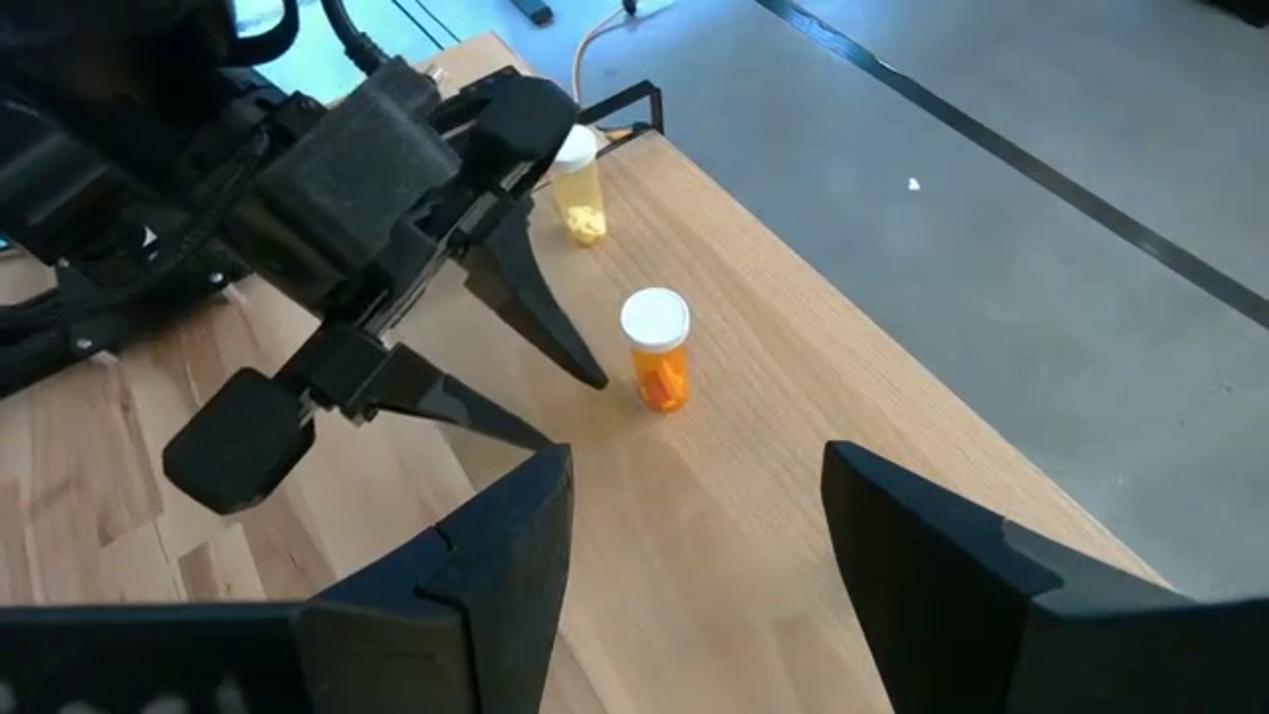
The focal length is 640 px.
How broad is the orange medicine bottle located at (655, 310)? [cm] Format: JSON
Answer: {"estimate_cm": 2.2}
What's the camera's distance to the orange medicine bottle located at (655, 310)? [cm] Format: JSON
Answer: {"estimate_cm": 23.8}
